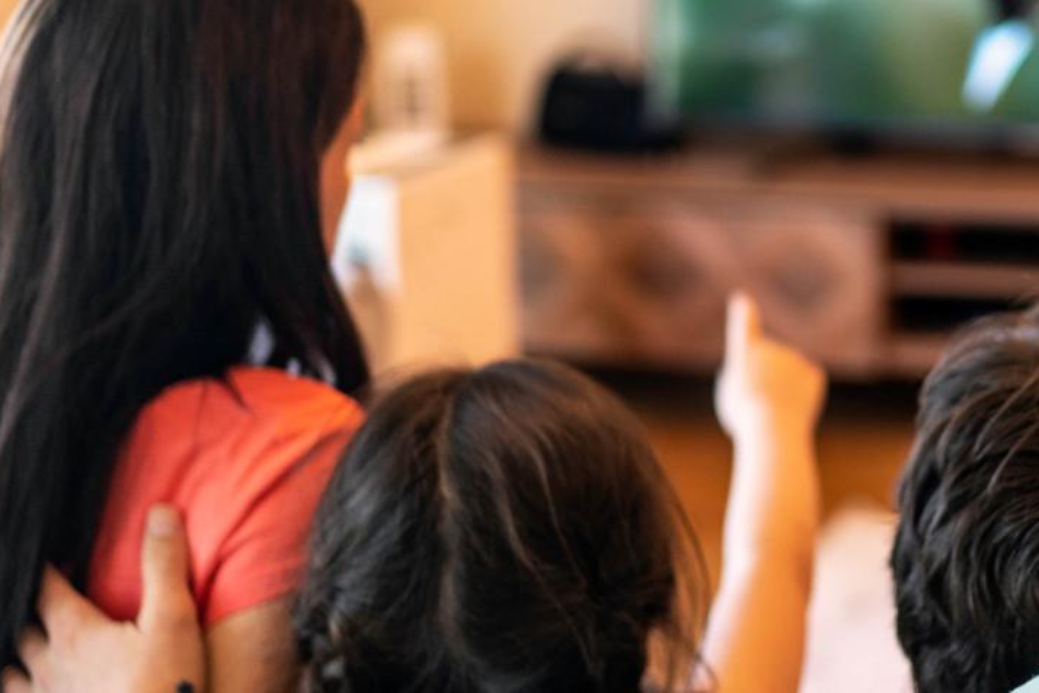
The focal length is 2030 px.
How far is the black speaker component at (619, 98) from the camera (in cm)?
366.8
